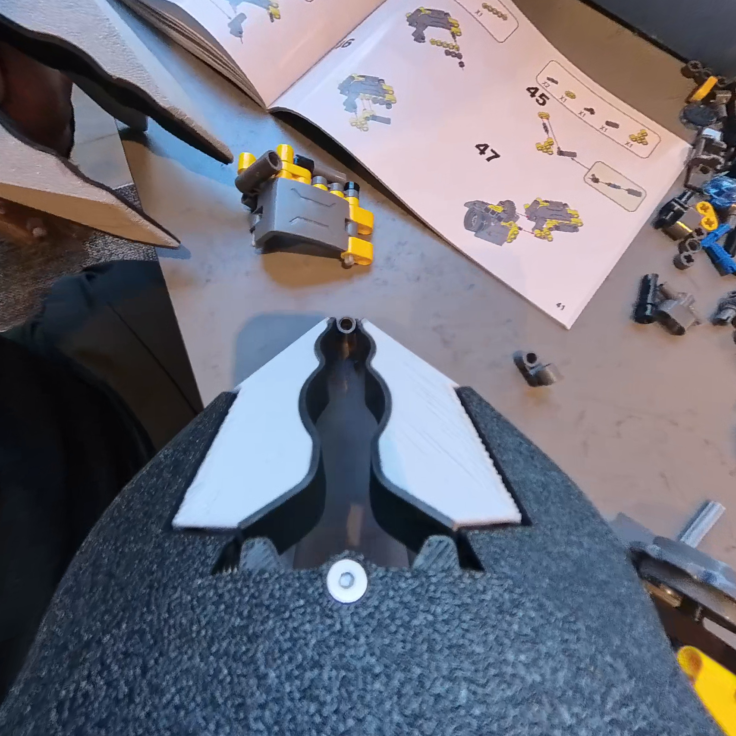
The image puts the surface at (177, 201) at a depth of 6 in.
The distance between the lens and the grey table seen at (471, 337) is 6 in.
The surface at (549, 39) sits 8 in from the camera.
